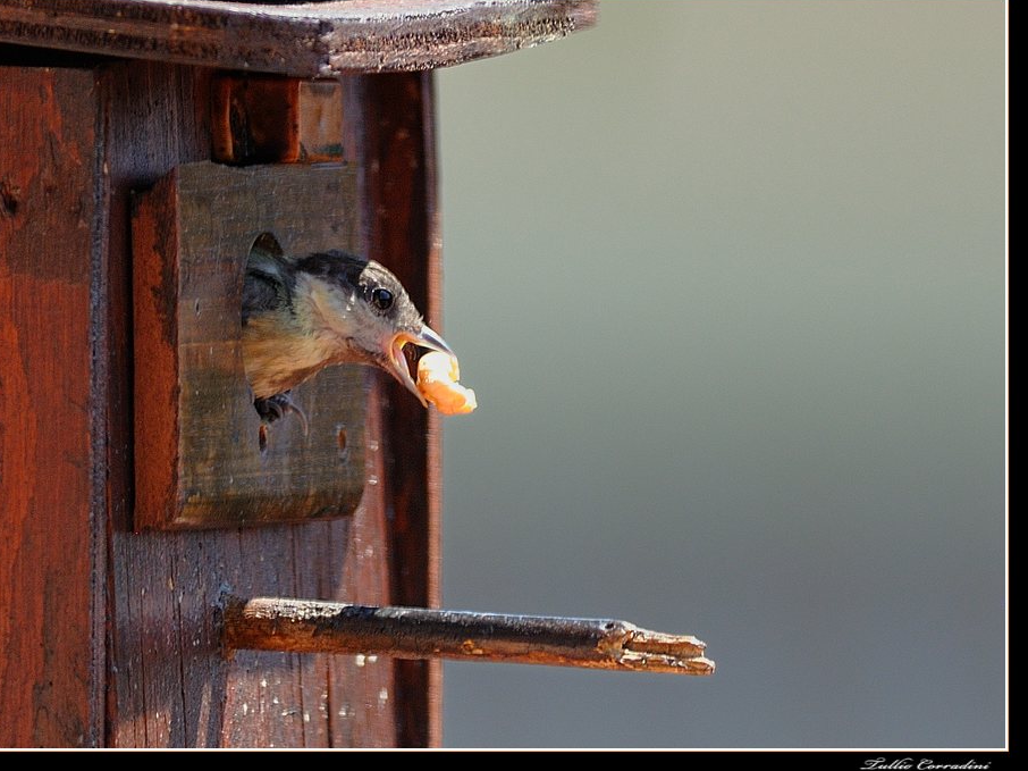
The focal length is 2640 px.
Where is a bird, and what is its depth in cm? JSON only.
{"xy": [322, 321], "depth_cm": 52.5}
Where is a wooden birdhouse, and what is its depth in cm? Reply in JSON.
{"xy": [149, 391], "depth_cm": 50.4}
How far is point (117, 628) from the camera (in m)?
0.498
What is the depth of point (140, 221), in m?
0.503
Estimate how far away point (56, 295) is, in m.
0.494
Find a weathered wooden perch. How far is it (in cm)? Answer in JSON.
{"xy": [455, 635], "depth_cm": 49.2}
